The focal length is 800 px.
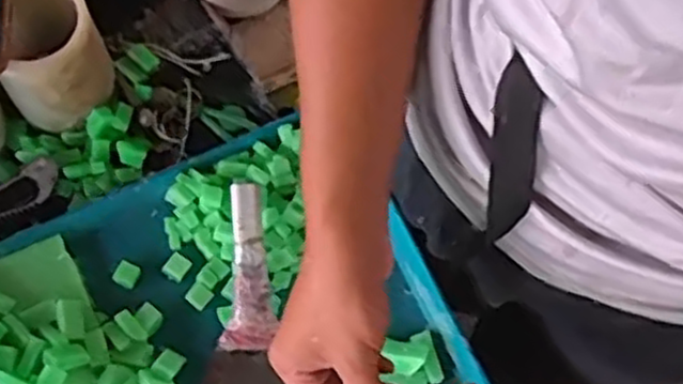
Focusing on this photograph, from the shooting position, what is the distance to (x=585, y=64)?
1.200 ft

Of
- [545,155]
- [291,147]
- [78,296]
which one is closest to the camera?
[545,155]

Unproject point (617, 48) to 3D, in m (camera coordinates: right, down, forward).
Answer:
(0.106, -0.054, 0.350)

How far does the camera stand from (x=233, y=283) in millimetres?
612

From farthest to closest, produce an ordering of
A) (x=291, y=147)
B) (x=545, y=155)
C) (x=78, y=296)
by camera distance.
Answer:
(x=291, y=147)
(x=78, y=296)
(x=545, y=155)

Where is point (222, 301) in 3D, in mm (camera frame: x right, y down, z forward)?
(-92, 85, 607)

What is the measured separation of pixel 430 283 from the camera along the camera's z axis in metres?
0.620

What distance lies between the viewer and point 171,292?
60.3 cm

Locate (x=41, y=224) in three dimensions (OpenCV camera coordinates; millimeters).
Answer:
(-235, 24, 598)

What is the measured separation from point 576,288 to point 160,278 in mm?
295

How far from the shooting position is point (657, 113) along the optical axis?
36.2 cm

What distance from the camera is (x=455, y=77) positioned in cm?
48.4

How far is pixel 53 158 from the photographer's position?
0.609 m

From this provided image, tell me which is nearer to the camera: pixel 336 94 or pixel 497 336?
pixel 336 94

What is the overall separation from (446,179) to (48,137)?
31.5 centimetres

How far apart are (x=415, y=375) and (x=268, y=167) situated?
0.647ft

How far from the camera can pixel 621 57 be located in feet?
1.152

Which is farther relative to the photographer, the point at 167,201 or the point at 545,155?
the point at 167,201

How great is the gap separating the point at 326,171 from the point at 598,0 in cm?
17.6

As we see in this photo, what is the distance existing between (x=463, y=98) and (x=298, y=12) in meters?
0.106

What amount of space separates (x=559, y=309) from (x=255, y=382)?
222 millimetres

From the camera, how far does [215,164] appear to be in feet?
2.071
